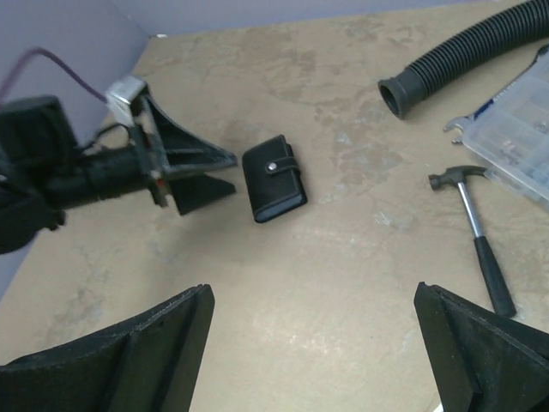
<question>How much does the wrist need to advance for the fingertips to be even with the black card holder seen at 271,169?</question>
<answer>The black card holder seen at 271,169 lies ahead of the gripper tips, along the gripper axis, by 30.8cm.</answer>
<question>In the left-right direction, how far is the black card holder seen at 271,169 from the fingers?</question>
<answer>Relative to the jaws, the side-to-side position of the black card holder seen at 271,169 is 5.6cm to the left.</answer>
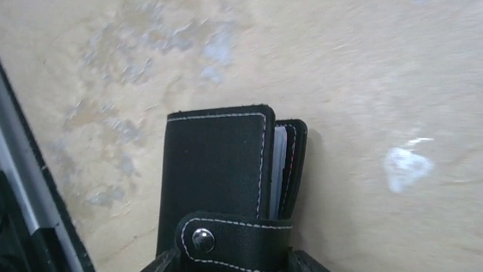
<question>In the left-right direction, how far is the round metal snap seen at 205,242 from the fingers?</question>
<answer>Relative to the jaws, the side-to-side position of the round metal snap seen at 205,242 is 1.0cm to the left.</answer>
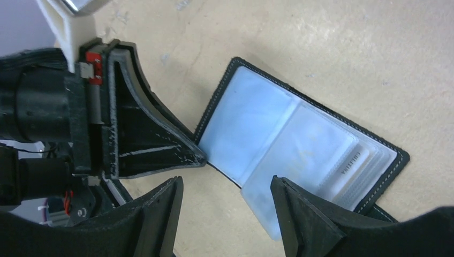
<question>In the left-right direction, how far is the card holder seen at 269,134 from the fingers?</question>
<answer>Relative to the jaws, the side-to-side position of the card holder seen at 269,134 is 3.5cm to the right.</answer>
